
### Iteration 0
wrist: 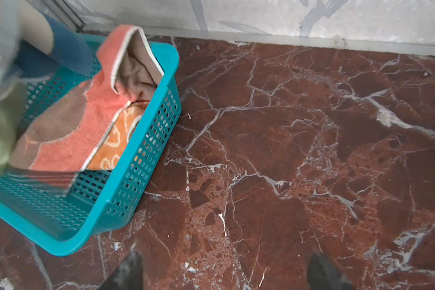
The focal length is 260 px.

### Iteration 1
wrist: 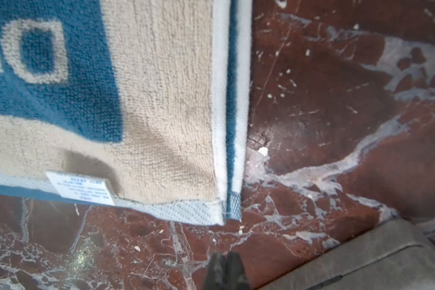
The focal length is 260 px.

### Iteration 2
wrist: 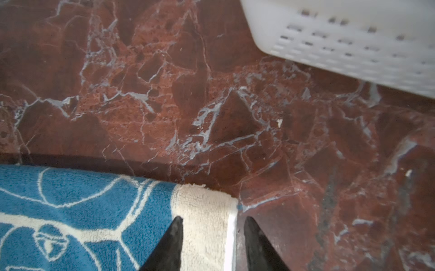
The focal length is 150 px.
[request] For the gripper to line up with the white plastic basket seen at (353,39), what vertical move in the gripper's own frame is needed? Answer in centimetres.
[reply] up by 9.3
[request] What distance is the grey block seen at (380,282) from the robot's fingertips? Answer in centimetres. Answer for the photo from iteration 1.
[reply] 8.3
